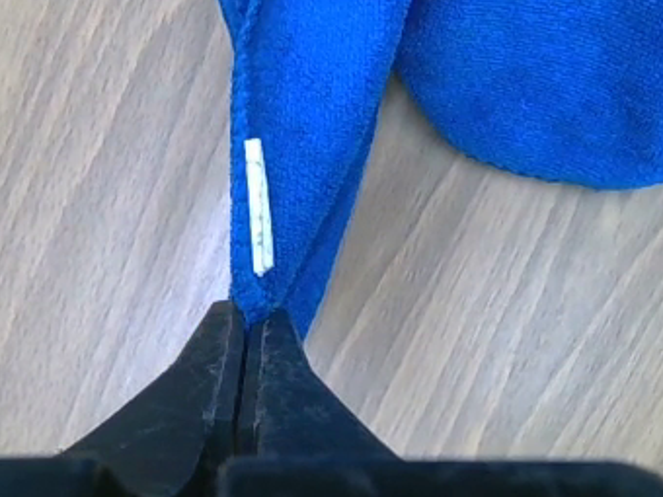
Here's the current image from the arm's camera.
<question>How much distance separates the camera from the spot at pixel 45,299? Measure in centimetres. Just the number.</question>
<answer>22.9</answer>
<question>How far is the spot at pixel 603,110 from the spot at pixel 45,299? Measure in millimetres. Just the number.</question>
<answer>167</answer>
